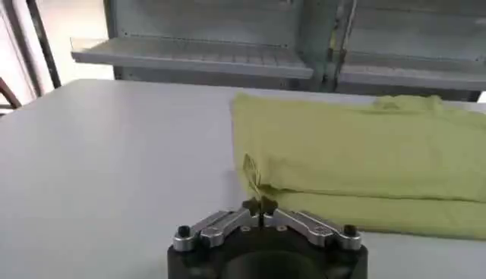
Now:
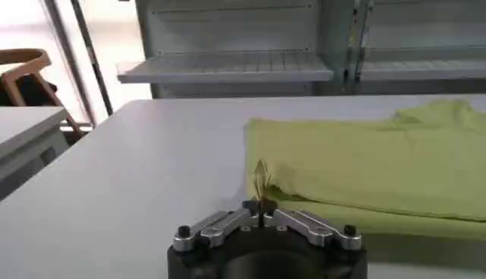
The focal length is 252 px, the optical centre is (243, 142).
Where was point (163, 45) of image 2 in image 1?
[131, 25]
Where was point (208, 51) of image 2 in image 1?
[181, 38]
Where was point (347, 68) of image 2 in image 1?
[327, 68]
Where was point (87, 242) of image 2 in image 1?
out of view
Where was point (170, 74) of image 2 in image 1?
[136, 57]
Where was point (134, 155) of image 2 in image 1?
[69, 146]
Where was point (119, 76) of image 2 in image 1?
[74, 54]
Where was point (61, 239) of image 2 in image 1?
out of view
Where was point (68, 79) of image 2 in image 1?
[14, 53]
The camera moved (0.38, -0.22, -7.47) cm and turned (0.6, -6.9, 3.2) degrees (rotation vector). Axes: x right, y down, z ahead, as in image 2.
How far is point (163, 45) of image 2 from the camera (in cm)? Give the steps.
Same point in image 1: (131, 25)
Lens distortion: small
Without the rotation = (131, 25) rotated by (-0.6, 6.9, -3.2) degrees = (160, 39)
Parallax in y = 39 − 45 = -6 px, too small to triangulate
Depth ≈ 134.0 cm
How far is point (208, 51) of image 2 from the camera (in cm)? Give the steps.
Same point in image 1: (181, 38)
Lens distortion: small
Without the rotation = (181, 38) rotated by (-0.6, 6.9, -3.2) degrees = (207, 46)
Parallax in y = 46 − 51 = -5 px, too small to triangulate
Depth ≈ 134.4 cm
